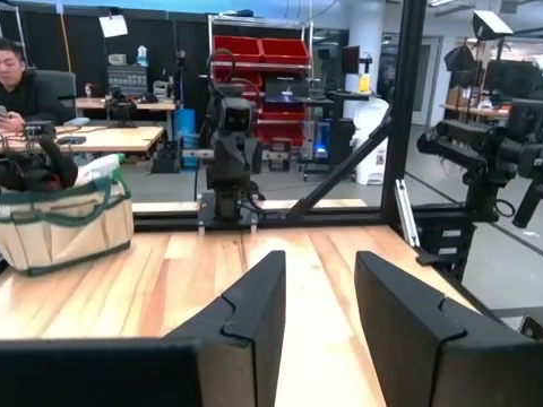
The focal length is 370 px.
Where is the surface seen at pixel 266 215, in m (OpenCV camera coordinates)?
(-0.010, 0.026, 0.807)

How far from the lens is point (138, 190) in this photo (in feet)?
11.624

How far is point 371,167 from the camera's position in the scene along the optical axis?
161.04 inches

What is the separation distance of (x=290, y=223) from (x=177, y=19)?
4.595 metres

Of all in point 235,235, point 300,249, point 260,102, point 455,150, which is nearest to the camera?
point 300,249

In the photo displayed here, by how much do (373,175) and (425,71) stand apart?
2667mm

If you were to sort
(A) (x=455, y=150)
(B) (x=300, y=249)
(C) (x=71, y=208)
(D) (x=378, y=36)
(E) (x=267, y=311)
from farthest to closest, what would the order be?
(D) (x=378, y=36)
(A) (x=455, y=150)
(B) (x=300, y=249)
(C) (x=71, y=208)
(E) (x=267, y=311)

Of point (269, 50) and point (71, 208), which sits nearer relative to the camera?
point (71, 208)

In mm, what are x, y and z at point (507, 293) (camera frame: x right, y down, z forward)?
(1388, 529, 2068)

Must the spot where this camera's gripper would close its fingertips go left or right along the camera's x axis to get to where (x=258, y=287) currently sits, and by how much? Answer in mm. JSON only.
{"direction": "left", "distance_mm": 18}

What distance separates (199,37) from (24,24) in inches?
79.36

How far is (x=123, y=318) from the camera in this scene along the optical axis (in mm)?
500

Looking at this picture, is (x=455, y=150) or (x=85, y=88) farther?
(x=85, y=88)

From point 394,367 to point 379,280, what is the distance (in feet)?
0.060

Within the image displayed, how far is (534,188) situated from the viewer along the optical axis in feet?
2.250

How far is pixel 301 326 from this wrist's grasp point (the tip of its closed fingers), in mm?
406

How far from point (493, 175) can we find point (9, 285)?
953mm

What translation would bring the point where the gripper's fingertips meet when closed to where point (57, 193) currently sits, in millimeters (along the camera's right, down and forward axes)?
(-338, -34, 455)

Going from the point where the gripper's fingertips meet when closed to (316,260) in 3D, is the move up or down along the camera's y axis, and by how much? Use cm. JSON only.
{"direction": "down", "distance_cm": 8.4}

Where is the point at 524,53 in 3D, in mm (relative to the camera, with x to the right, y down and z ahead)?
(3708, -2201, 5160)

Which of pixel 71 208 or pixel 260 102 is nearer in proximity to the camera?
pixel 71 208

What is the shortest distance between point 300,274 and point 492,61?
581.8 centimetres

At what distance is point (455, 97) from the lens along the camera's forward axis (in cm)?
549.7

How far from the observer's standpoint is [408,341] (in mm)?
68

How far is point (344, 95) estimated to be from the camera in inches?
154.57

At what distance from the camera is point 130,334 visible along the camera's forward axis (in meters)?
0.470

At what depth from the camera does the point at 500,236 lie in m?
2.822
